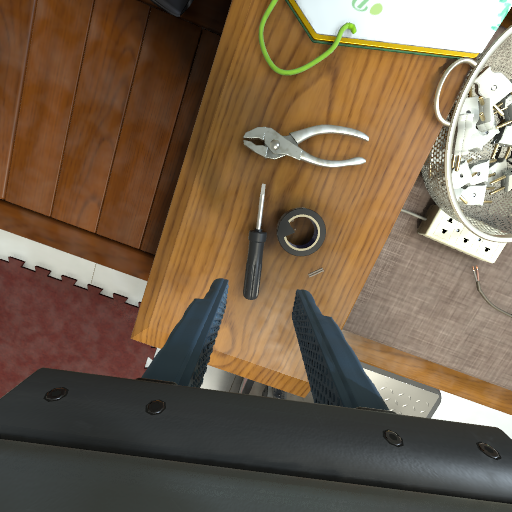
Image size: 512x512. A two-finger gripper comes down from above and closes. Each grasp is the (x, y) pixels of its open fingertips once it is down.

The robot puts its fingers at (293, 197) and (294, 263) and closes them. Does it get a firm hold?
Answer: Yes

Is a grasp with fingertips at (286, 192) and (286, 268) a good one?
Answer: Yes

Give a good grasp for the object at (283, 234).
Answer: [[277, 256], [322, 205]]

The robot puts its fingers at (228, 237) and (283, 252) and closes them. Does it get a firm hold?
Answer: No

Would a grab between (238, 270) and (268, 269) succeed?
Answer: Yes

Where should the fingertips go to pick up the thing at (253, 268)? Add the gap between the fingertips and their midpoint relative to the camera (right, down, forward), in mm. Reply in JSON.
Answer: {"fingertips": [[241, 249], [269, 254]], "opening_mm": 32, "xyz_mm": [0, -4, 296]}

